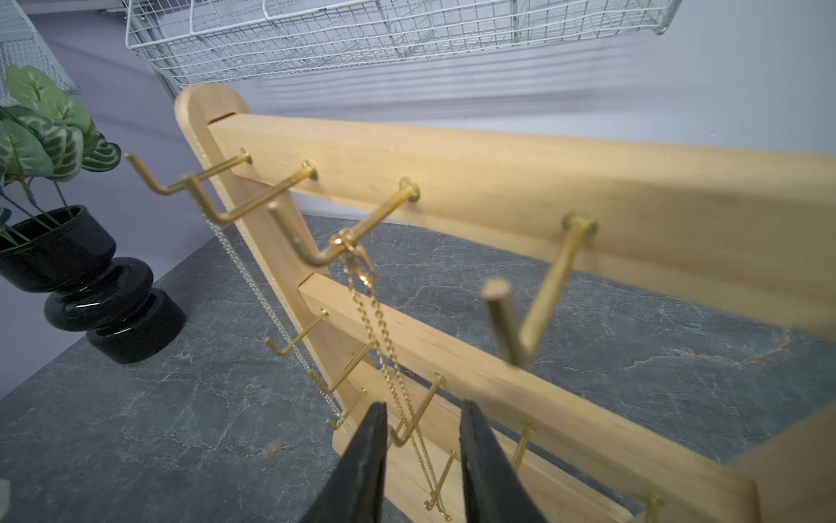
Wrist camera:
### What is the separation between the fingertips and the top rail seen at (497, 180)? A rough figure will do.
8 centimetres.

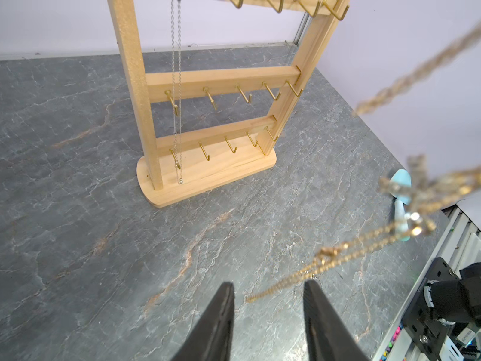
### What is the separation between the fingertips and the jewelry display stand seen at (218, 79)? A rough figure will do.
21 centimetres.

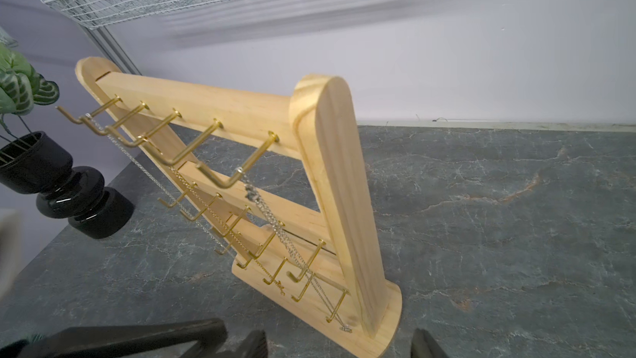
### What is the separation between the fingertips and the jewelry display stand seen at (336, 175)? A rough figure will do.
6 centimetres.

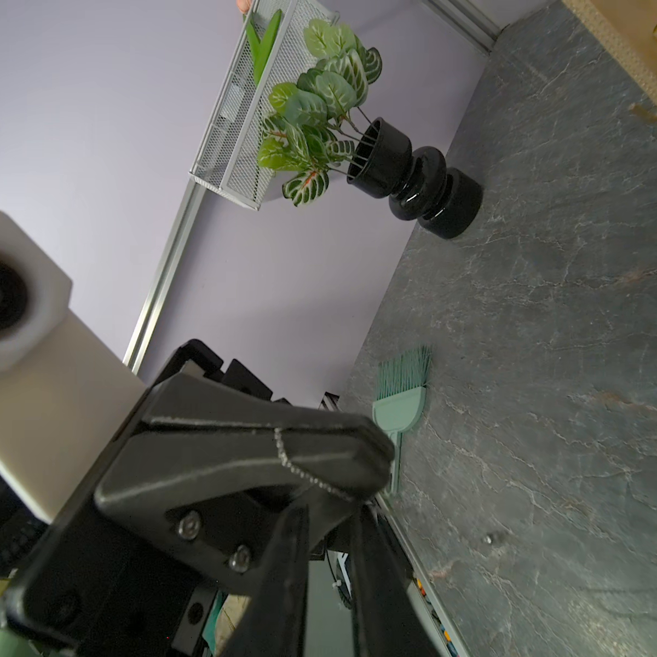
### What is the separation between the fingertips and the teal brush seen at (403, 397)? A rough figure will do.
45 centimetres.

